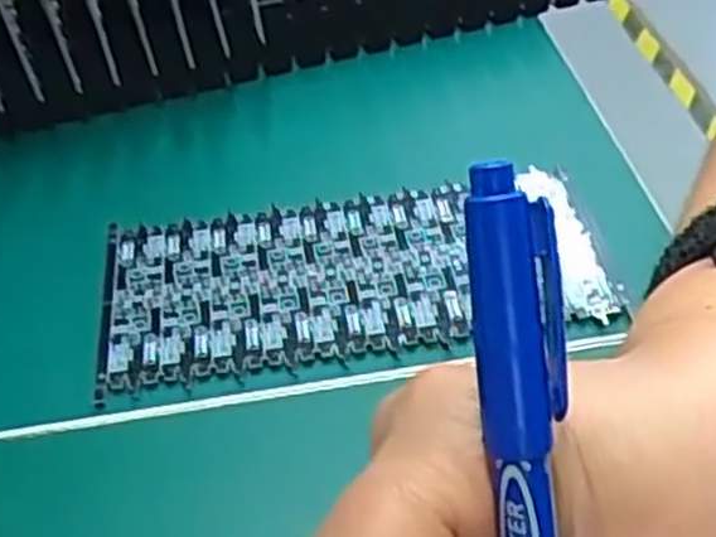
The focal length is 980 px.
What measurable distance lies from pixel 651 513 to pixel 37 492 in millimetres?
173

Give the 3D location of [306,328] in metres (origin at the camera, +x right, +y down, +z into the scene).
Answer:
(-0.016, 0.019, 0.305)

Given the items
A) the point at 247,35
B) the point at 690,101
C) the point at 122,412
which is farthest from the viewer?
the point at 690,101

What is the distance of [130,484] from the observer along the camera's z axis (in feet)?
0.889

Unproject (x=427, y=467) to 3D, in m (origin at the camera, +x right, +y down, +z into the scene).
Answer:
(0.012, 0.033, 0.163)

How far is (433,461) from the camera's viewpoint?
0.539 ft

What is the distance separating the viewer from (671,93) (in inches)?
72.38

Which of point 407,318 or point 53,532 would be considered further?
point 407,318

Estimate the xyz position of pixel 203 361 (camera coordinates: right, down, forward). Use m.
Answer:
(-0.047, 0.028, 0.298)

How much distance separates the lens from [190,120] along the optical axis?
408mm

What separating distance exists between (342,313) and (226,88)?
15.9cm

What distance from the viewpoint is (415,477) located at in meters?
0.162

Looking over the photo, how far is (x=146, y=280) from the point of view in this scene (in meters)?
0.326

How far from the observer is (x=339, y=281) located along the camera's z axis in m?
0.319

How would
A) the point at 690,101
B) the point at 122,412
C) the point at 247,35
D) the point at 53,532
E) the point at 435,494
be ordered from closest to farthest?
the point at 435,494 < the point at 53,532 < the point at 122,412 < the point at 247,35 < the point at 690,101

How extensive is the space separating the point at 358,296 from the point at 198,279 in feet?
0.179

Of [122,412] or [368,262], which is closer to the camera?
[122,412]

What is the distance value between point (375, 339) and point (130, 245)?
0.320 feet

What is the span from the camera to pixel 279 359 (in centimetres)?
29.7

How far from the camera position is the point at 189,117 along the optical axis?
409 mm

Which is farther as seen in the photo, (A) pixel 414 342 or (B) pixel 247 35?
(B) pixel 247 35

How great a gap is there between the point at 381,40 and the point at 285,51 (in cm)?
4.3
